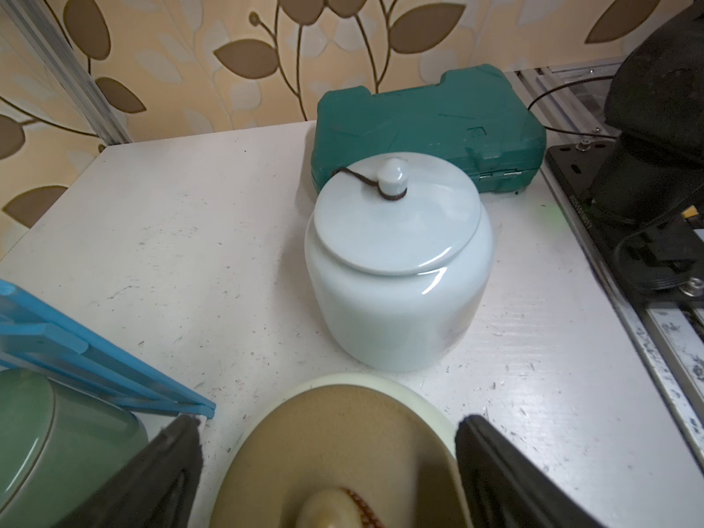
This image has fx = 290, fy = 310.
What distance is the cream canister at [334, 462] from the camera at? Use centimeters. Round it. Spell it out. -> eleven centimetres
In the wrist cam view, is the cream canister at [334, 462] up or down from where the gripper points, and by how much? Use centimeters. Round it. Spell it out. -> down: two centimetres
